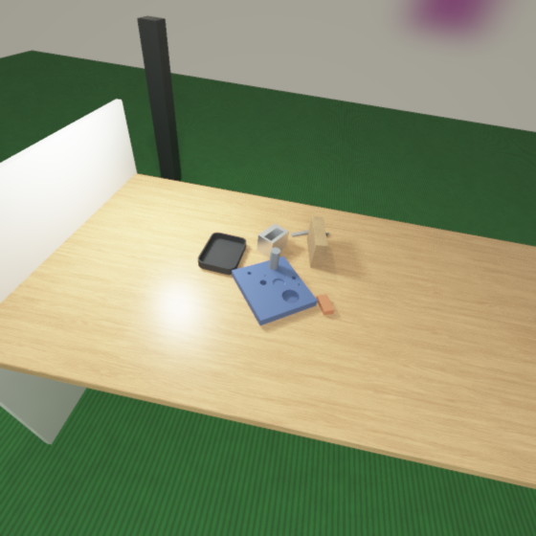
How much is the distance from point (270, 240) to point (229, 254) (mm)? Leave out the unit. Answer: 146
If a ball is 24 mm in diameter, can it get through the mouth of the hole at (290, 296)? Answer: yep
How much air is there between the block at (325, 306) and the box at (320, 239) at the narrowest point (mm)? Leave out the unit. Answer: 127
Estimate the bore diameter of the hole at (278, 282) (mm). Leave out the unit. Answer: 37
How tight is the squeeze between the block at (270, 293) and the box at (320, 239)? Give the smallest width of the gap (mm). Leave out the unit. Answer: 70
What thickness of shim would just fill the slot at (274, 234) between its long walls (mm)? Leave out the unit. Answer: 31
